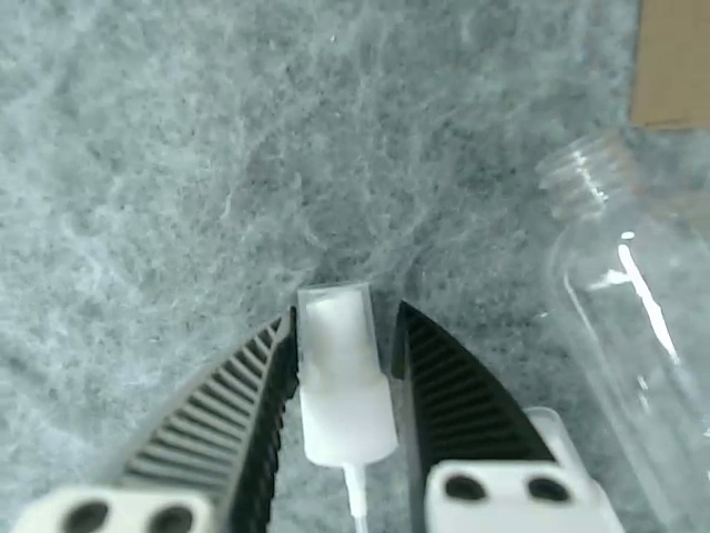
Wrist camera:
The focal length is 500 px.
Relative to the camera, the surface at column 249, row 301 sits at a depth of 134 mm.
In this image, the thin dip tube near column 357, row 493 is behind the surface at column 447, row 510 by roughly 56 mm.
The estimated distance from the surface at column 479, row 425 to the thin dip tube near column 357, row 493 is 51 mm.
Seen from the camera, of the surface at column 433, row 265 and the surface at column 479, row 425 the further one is the surface at column 433, row 265.
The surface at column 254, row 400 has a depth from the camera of 99 mm.
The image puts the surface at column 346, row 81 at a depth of 127 mm.
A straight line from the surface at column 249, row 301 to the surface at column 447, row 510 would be 80 mm long.
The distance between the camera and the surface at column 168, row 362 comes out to 136 mm.
